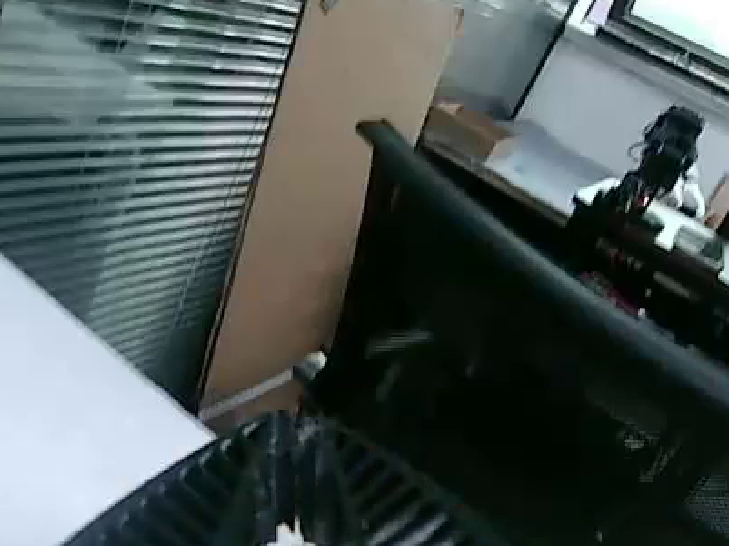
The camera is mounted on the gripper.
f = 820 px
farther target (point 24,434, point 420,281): point 420,281
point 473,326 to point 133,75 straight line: 56.6 centimetres
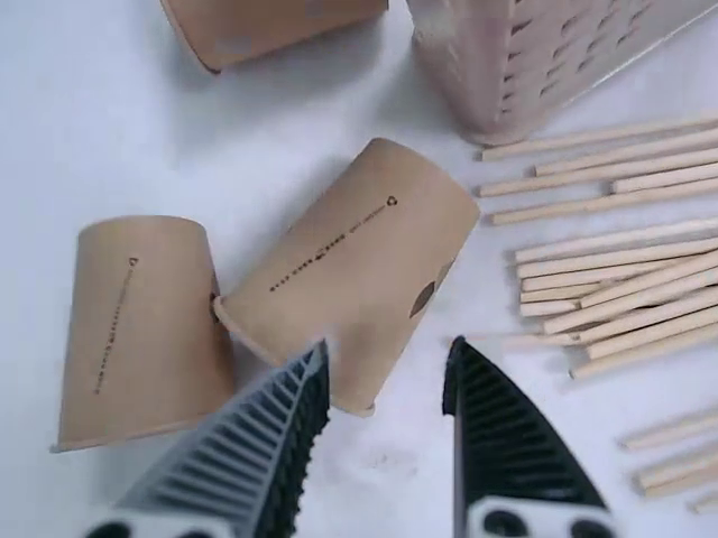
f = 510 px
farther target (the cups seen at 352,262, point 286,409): the cups seen at 352,262
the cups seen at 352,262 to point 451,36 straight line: 7.8 centimetres
